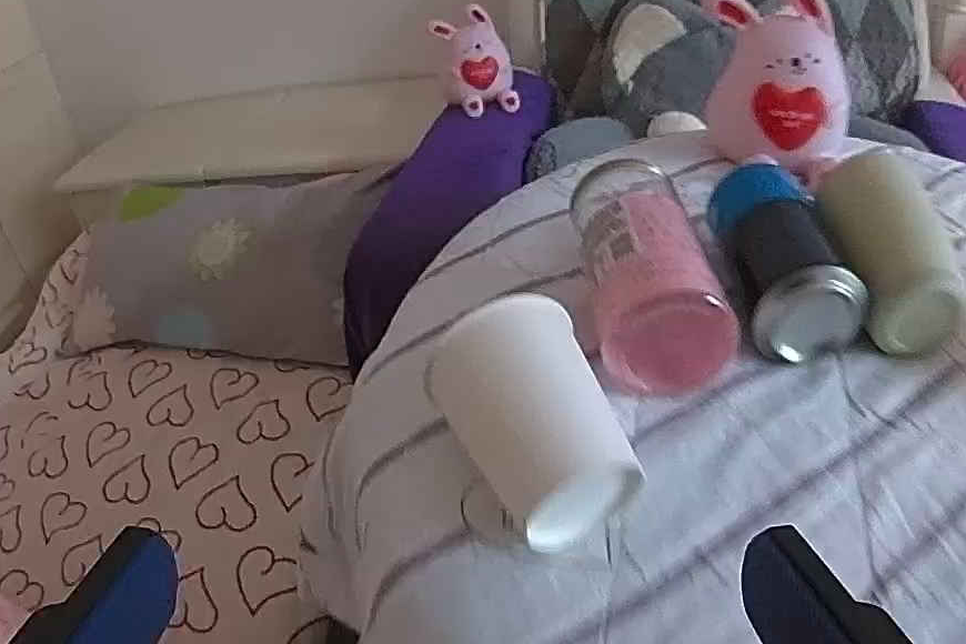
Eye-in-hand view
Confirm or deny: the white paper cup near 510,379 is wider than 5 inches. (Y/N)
N
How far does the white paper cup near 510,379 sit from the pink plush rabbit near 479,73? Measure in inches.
Roughly 31.7 inches
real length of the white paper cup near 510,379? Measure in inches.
Roughly 4.0 inches
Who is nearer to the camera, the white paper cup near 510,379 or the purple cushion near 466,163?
The white paper cup
